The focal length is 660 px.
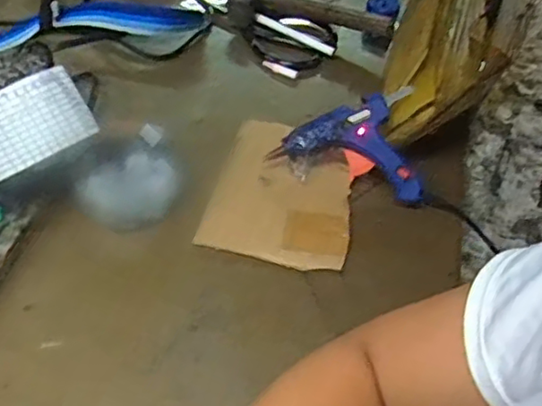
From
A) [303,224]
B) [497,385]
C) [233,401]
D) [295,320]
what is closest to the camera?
[497,385]

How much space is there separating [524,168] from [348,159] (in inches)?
6.57

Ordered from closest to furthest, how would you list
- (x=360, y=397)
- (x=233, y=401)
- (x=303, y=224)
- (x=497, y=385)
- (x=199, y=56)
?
(x=497, y=385), (x=360, y=397), (x=233, y=401), (x=303, y=224), (x=199, y=56)

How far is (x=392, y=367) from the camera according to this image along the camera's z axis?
13.51 inches

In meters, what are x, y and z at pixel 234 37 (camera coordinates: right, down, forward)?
(-0.042, -0.193, 0.763)

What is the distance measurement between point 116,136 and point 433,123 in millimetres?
293

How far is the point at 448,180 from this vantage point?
0.642 m

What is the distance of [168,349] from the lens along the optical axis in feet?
1.622

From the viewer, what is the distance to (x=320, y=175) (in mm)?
612

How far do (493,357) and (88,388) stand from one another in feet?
0.969

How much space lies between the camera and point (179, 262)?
546 millimetres

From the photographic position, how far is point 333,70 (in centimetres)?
73.5

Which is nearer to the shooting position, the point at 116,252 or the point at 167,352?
the point at 167,352

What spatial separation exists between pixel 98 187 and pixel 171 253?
93 mm

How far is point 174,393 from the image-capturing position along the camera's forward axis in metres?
0.470

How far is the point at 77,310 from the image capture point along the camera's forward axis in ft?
1.687

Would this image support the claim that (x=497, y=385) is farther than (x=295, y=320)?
No

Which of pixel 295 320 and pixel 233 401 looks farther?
pixel 295 320

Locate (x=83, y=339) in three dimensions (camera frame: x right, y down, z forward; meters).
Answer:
(-0.140, 0.102, 0.497)

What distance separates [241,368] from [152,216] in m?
0.162

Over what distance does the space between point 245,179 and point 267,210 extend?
0.039 meters

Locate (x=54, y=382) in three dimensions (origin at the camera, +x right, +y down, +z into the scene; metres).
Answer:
(-0.154, 0.128, 0.472)

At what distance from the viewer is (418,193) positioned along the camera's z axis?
58.2 cm
